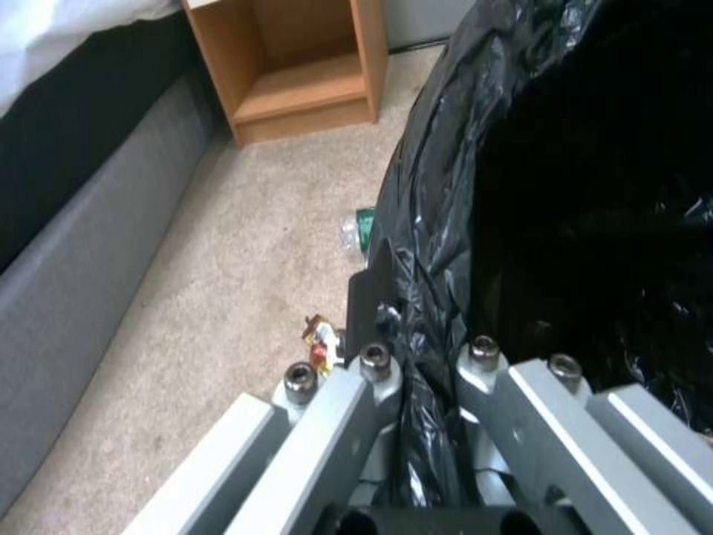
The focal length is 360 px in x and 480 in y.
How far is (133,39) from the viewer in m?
0.708

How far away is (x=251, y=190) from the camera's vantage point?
0.840m

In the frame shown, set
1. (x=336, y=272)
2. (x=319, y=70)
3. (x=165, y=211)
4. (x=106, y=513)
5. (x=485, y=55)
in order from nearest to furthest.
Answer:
(x=485, y=55) < (x=106, y=513) < (x=336, y=272) < (x=165, y=211) < (x=319, y=70)

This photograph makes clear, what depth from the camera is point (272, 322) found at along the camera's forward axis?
0.595 m

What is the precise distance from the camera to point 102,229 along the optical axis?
25.76 inches

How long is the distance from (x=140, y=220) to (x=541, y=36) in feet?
2.673

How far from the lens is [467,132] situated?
0.373 feet

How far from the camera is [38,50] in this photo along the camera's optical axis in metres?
0.526

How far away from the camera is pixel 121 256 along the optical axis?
2.283 ft

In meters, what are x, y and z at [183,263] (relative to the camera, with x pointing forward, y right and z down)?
(0.747, -0.357, -0.012)

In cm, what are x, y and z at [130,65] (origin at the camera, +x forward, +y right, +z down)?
(70.9, -44.6, -30.5)

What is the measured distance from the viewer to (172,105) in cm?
85.8

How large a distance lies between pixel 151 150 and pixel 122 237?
16.8cm

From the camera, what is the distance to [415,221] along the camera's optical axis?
11.6cm

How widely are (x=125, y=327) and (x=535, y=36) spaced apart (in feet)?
2.497

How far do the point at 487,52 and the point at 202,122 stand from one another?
1012 mm

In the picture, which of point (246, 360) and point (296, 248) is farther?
point (296, 248)

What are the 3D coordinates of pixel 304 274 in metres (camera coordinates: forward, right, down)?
(0.639, -0.090, 0.005)

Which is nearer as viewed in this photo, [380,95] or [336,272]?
[336,272]

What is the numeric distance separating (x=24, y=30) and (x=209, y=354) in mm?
437

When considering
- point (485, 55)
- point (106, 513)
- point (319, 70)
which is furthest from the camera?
point (319, 70)

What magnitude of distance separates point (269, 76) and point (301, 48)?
13.8 centimetres

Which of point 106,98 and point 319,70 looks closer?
point 106,98
